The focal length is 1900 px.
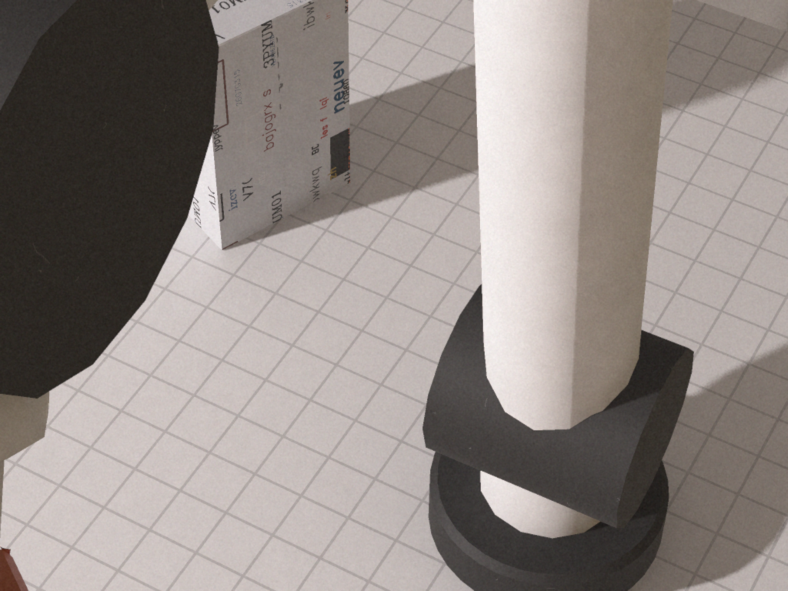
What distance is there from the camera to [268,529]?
3.279ft

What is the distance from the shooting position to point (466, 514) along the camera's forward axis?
96.4 centimetres

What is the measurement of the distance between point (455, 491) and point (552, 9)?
38.1 centimetres

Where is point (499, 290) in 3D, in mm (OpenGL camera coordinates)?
(45, 2, -813)

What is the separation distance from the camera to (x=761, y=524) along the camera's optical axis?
3.294 feet

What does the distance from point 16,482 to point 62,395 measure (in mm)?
62

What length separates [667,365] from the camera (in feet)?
2.90

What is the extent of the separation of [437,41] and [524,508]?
1.374 feet

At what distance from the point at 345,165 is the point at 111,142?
0.77 m

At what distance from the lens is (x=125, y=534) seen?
99.6 centimetres

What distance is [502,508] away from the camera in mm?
956

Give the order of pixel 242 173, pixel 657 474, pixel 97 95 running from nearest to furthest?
pixel 97 95
pixel 657 474
pixel 242 173

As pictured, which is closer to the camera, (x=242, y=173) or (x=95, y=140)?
(x=95, y=140)

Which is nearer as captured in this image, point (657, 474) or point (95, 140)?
point (95, 140)

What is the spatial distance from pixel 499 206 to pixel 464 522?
0.25m

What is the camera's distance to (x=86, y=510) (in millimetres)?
1006

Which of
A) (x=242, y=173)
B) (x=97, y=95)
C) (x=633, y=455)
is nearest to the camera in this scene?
(x=97, y=95)

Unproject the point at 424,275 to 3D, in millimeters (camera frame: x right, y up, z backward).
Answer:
(18, 12, -1119)

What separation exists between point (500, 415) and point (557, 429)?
2.8 centimetres

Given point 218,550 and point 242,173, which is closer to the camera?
point 218,550

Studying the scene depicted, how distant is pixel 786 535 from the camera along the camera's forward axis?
1.00 meters

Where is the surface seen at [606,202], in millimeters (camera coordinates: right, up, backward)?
(83, 37, -742)

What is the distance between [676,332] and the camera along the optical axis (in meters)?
1.09
